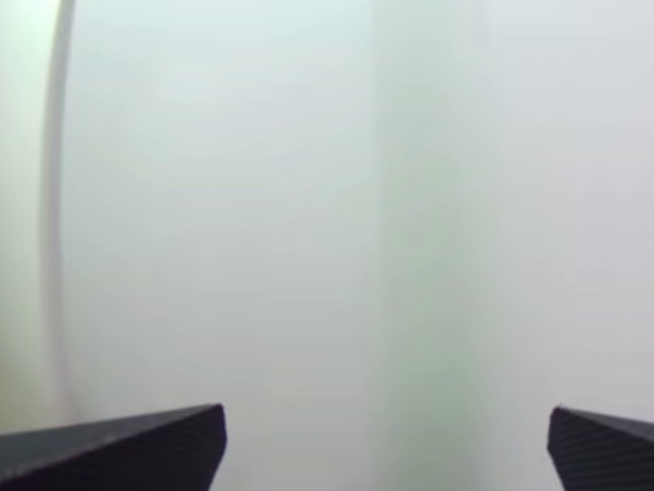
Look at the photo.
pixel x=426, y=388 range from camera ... 55.7 cm
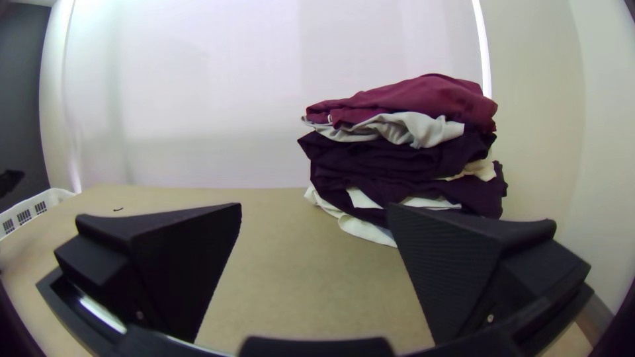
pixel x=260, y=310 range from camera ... 19.8 cm
